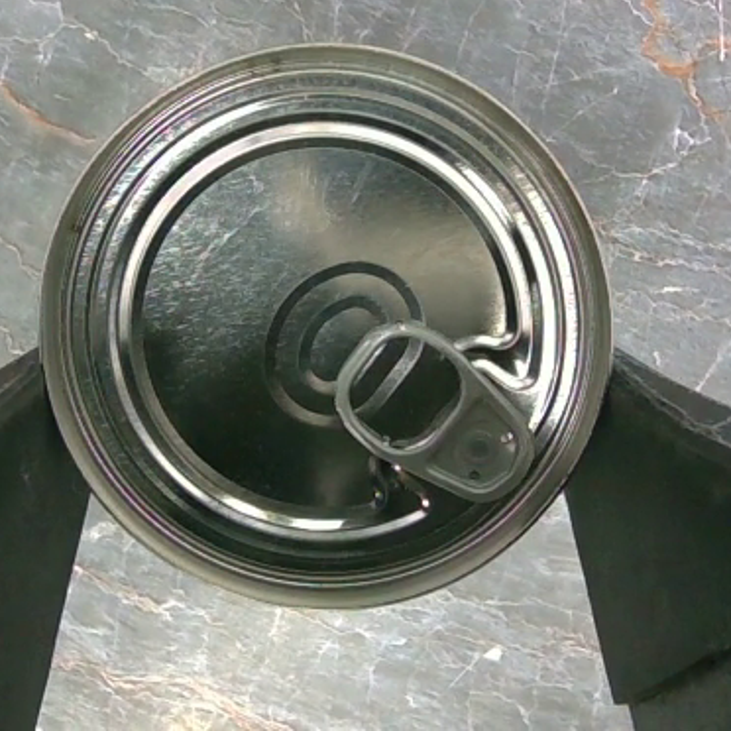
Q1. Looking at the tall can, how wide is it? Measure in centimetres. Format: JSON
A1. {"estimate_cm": 8.5}

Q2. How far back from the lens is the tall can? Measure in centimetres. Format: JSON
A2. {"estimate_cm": 11.8}

